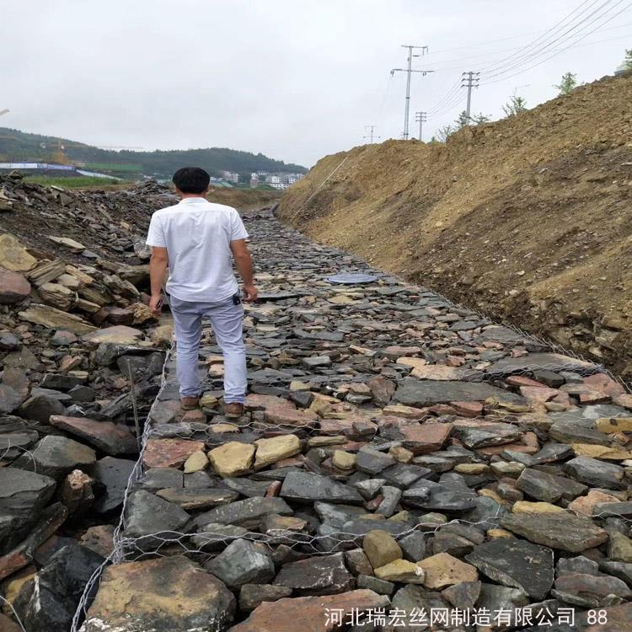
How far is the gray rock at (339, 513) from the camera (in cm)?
303.5
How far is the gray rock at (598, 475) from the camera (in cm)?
337.1
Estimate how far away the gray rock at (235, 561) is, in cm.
255.5
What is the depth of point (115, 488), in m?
3.818
